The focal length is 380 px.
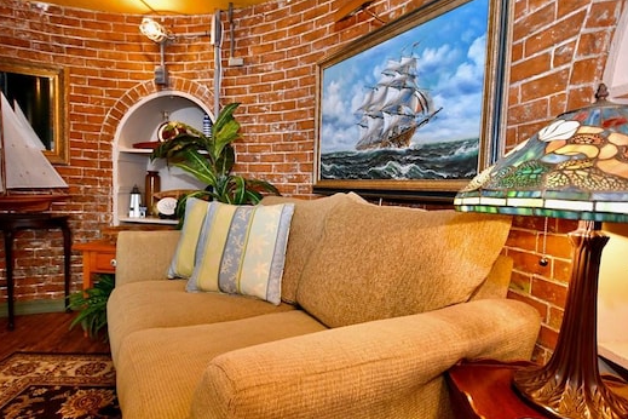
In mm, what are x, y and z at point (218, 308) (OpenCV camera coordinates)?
(-376, 387, 1483)

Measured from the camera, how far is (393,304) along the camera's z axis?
3.65 ft

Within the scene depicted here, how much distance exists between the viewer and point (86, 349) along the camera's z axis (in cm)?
227

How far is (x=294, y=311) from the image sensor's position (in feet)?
4.93

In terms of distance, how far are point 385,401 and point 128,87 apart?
306cm

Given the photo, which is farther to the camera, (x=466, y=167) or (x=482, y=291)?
(x=466, y=167)

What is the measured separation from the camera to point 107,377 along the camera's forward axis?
1.94 metres

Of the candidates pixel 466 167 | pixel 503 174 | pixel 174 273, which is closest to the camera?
pixel 503 174

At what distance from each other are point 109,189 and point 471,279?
2876mm

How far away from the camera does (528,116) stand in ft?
4.00

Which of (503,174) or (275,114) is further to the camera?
(275,114)

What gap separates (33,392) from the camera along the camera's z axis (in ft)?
5.77

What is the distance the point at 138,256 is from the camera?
6.26 feet

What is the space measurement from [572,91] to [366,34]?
3.91 ft

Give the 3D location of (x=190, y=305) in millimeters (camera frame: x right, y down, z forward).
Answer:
(-485, 377, 1479)

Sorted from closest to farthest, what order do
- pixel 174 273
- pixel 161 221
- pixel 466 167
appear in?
pixel 466 167 < pixel 174 273 < pixel 161 221

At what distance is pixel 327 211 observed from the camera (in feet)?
5.13

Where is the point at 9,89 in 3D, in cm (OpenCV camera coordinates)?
(-222, -88, 268)

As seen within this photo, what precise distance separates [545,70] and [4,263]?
11.6 feet

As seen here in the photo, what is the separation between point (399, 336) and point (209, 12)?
2.89m

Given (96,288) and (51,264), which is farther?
(51,264)

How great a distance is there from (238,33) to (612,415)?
9.38ft

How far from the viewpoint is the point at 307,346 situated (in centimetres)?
69
